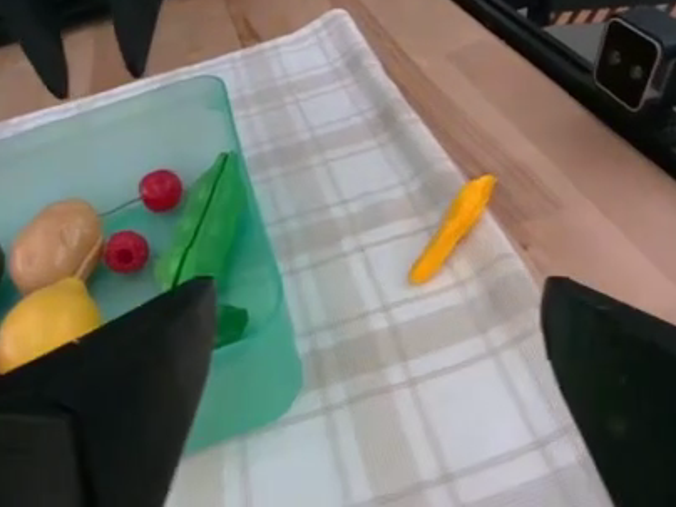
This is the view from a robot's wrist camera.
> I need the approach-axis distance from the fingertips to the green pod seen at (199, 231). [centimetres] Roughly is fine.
15cm
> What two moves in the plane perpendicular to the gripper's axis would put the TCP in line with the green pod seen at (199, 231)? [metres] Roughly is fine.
0.08m to the left / 0.04m down
